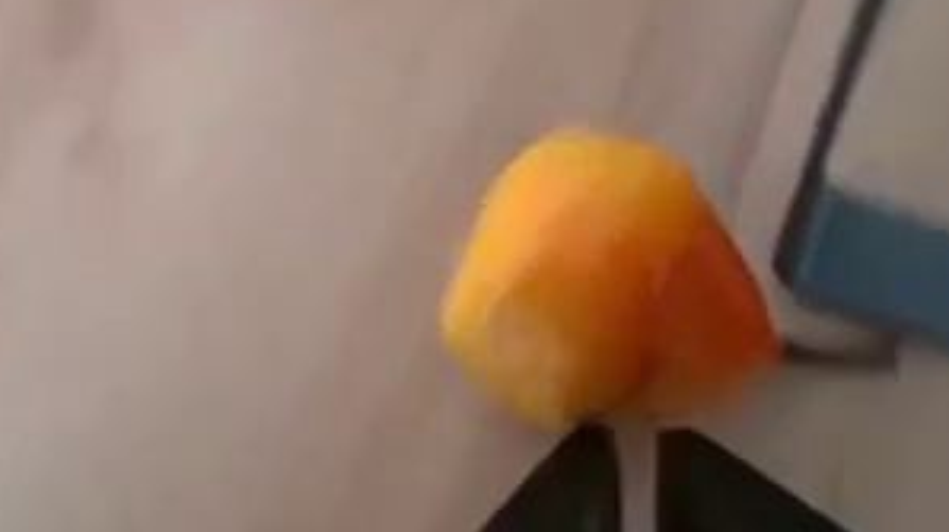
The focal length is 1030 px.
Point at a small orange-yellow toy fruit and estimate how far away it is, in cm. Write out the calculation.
Position in the image: (606, 320)
Edge pixels: (474, 373), (713, 214)
Span in pixels = sqrt((713 - 474)^2 + (373 - 214)^2) = 287 px
True span ≈ 3.0 cm
Distance from the camera = focal length * true span / span in pixels = 1030 * 3.0 / 287 = 10.8 cm
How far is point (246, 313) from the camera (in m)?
0.128
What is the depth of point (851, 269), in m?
0.125
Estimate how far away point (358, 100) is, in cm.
13.8
